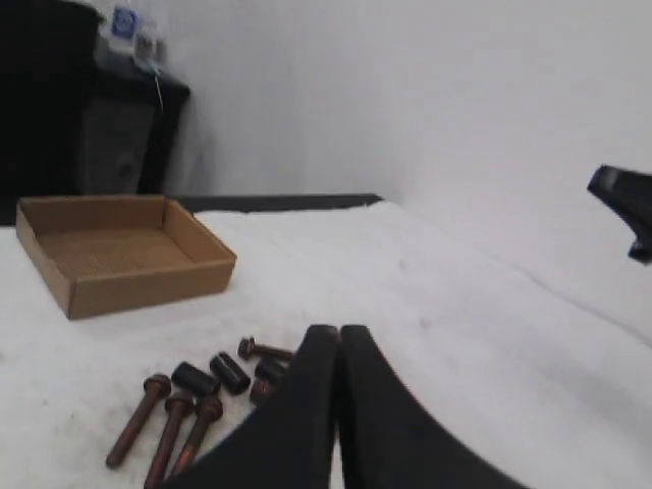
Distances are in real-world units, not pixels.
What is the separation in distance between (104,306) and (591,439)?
1.505ft

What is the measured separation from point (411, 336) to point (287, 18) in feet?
2.39

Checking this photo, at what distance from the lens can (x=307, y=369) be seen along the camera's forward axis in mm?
93

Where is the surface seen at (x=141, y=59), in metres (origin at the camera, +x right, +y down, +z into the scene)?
(-0.499, -0.438, 1.362)

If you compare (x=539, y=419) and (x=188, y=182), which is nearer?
(x=539, y=419)

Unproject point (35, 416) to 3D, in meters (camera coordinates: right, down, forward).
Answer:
(-0.181, 0.120, 0.315)

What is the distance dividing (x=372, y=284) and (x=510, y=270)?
9.06 inches

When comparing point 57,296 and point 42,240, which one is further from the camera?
point 42,240

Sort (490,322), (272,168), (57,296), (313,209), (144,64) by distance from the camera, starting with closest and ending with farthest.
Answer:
(57,296) → (490,322) → (313,209) → (272,168) → (144,64)

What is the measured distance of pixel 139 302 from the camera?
1.463ft

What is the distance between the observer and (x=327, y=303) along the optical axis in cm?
56.8

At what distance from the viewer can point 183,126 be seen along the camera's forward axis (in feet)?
4.42

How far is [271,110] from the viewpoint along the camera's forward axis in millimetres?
1092

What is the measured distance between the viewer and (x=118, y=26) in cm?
129.0

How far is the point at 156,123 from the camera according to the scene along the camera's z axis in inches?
53.72

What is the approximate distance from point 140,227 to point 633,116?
600 mm

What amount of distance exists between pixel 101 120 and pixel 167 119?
0.17 m

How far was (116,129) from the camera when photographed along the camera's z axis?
4.304 feet

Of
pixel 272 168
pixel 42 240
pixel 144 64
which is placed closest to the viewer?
pixel 42 240

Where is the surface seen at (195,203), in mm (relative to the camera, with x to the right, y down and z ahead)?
(-187, -27, 714)

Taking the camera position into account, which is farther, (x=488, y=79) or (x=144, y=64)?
(x=144, y=64)

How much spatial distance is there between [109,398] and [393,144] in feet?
2.11

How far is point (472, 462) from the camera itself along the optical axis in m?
0.07
